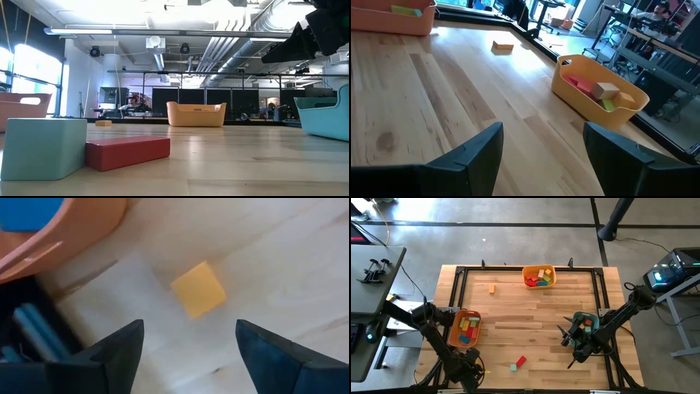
Q: Find the distance between the point at (248, 381) and the camera. Give it in cm.
A: Approximately 17.3cm.
Q: Find the distance between the point at (142, 210) and the camera. Give it in cm.
A: Approximately 14.4cm.
Q: Find the distance between the small yellow-orange cube at (198, 296) and the camera. Give it in cm.
A: Approximately 12.7cm.
Q: Find the distance between the point at (147, 208) and the camera. Give it in cm.
A: Approximately 14.4cm.
Q: Find the distance between the point at (148, 337) and the camera. Give it in cm.
A: Approximately 17.6cm.
Q: Find the distance between the point at (272, 227) and the camera. Give it in cm.
A: Approximately 13.4cm.
Q: Distance of the point at (258, 287) from the lens? Give it in cm.
A: Approximately 14.7cm.
